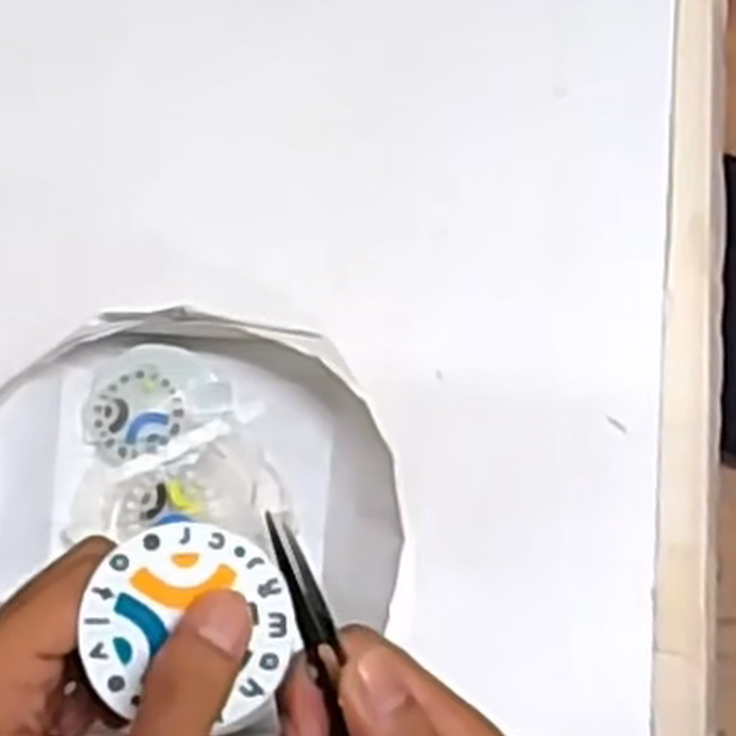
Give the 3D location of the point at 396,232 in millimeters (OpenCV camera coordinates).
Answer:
(12, -64, 599)

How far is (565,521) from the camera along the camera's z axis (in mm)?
573

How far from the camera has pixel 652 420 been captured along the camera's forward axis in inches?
23.19

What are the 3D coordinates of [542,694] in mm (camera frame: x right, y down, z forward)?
(73, 140, 546)

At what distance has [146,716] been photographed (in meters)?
0.321

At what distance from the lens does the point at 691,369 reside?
598 millimetres

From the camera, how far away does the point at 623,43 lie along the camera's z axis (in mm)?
633

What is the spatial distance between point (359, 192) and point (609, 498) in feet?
0.603

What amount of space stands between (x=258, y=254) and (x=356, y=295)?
0.166 feet

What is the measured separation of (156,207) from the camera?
588 mm

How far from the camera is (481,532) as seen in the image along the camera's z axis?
565mm

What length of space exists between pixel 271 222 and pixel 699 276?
202mm

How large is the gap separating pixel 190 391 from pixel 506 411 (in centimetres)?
14.5

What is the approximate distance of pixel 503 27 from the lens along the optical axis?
62.9 cm

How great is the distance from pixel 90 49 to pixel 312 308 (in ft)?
0.551

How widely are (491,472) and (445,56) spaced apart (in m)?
0.207

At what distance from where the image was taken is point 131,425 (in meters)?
0.544

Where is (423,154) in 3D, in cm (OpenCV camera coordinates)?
(2.6, -10.3, 61.0)
